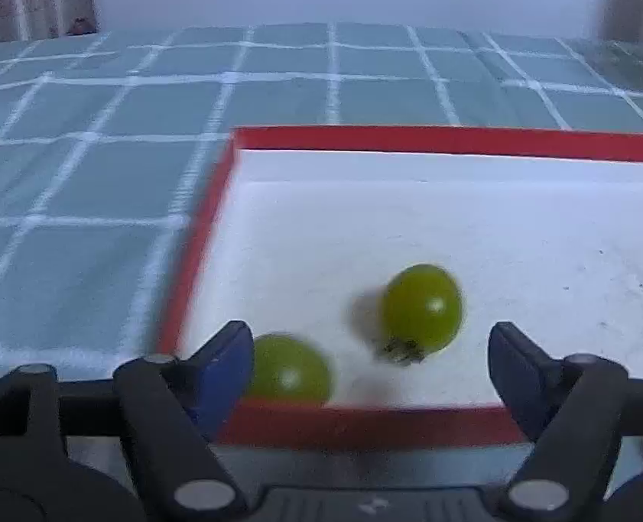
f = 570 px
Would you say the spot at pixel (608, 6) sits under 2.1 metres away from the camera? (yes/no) yes
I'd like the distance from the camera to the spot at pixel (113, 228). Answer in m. 0.302 metres
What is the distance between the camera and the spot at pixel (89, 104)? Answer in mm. 434 millimetres
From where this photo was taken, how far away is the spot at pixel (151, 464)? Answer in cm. 7.2 centimetres
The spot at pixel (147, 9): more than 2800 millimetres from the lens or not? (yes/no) no
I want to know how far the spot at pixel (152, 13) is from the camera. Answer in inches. 45.7 inches
